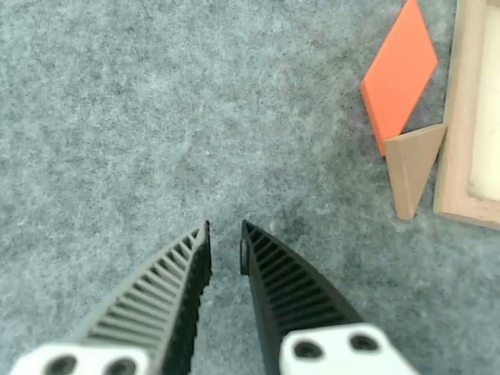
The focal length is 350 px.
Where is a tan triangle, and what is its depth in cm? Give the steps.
Location: (414, 164)
Edge pixels: (385, 157), (429, 174)
Size in the image = √((429 − 385)² + (174 − 157)²) = 47 px
True size ≈ 2.2 cm
Distance = focal length × true size / size in the image = 350 × 2.2 / 47 = 16.4 cm
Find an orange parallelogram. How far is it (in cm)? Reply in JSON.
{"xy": [400, 70], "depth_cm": 16.8}
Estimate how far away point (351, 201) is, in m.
0.167
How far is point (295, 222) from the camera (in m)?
0.166
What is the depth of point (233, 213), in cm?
16.6
